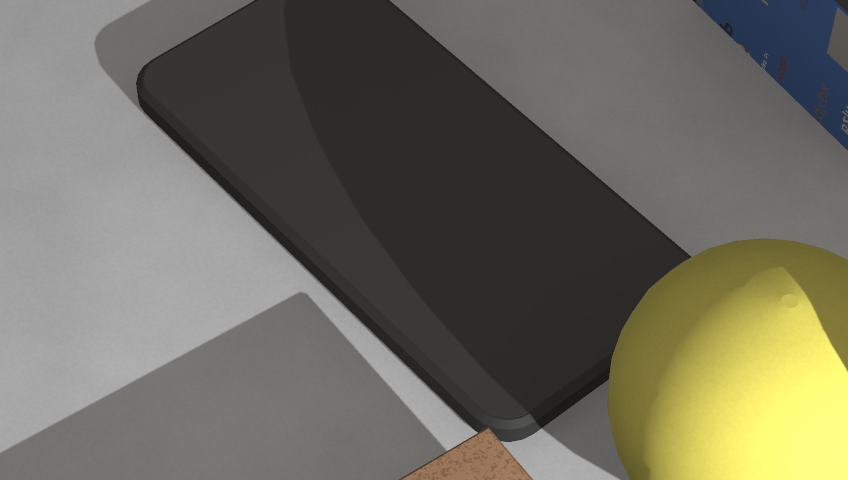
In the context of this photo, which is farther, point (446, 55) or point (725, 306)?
point (446, 55)

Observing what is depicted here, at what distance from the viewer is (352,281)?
51.2 cm

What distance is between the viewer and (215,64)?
1.818 ft

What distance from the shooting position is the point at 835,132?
0.550m

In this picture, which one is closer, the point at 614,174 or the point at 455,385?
the point at 455,385

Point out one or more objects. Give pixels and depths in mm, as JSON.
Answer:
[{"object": "phone", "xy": [415, 200], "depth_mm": 527}]

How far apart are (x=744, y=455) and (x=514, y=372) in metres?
0.078

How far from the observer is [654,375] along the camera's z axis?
442 mm

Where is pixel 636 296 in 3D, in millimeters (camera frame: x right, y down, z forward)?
(49, 13, 510)

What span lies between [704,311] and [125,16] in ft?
0.670

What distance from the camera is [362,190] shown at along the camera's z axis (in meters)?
0.529

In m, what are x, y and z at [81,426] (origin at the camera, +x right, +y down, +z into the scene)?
(-0.077, 0.042, 0.495)

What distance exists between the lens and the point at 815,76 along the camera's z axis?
21.53 inches

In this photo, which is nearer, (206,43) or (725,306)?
(725,306)

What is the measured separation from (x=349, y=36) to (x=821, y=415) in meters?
0.184

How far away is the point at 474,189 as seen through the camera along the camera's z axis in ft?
1.738

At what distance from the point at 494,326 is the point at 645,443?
69 mm

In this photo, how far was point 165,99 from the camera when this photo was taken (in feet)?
1.793
